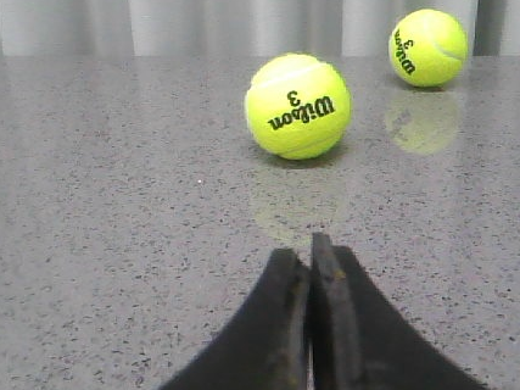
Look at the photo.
The tennis ball located at (297, 105) is approximately 64 mm in width.
The z-distance from the camera to the tennis ball located at (297, 105) is 348 mm.
